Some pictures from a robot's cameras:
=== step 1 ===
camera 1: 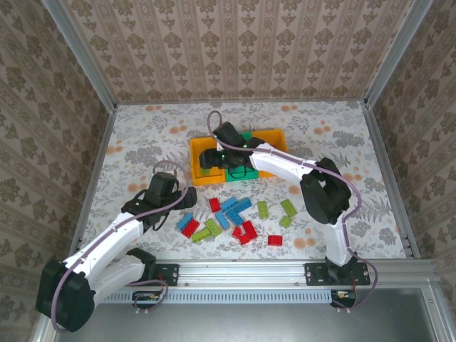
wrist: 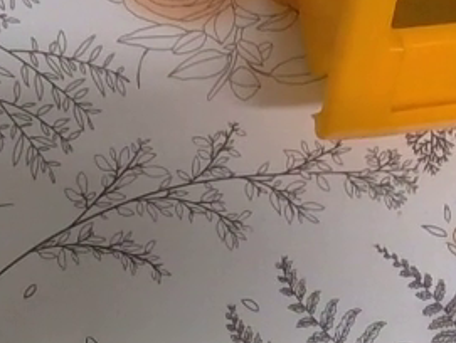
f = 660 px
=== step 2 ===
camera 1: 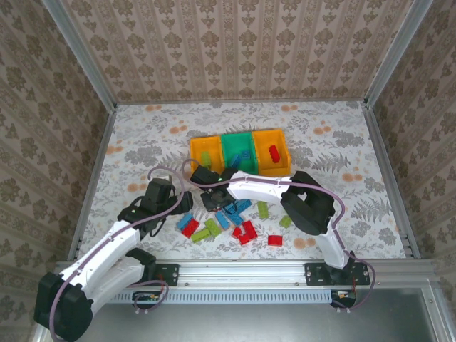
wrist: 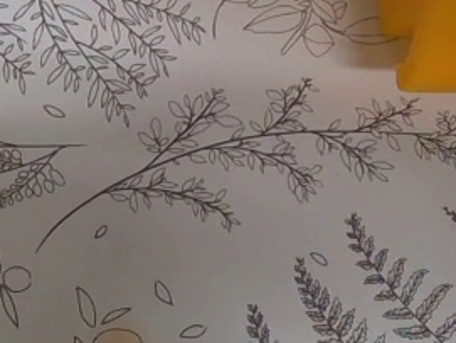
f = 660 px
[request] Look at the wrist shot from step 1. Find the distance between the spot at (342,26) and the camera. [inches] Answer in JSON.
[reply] {"estimate_in": 5.6}
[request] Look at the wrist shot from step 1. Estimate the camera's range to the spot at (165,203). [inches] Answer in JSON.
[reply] {"estimate_in": 7.0}
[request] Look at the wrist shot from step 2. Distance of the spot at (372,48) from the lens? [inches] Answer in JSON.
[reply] {"estimate_in": 7.7}
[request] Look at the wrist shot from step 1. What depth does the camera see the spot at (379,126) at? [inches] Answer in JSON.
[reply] {"estimate_in": 6.4}
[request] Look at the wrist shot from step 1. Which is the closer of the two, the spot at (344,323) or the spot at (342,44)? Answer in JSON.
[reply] {"estimate": "spot at (342,44)"}
